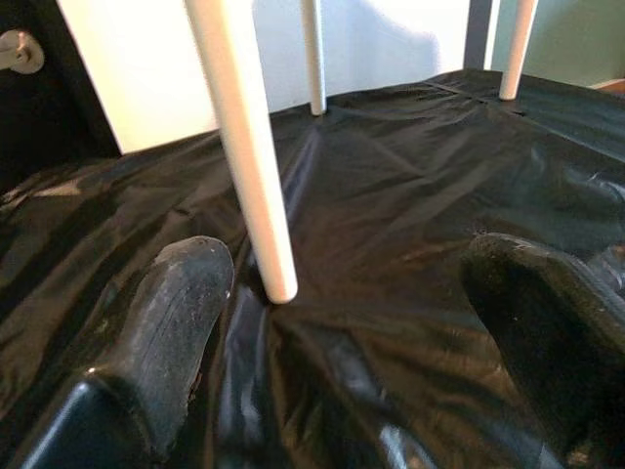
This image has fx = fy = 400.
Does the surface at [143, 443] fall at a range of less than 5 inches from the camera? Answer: yes
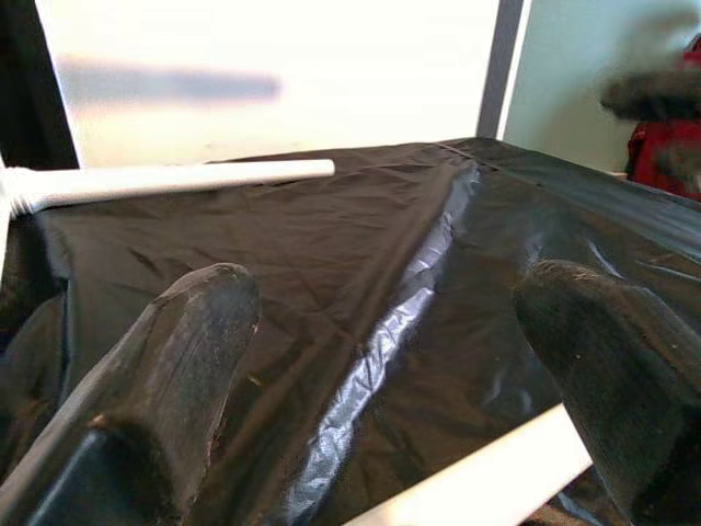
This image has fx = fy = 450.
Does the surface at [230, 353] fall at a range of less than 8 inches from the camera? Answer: yes
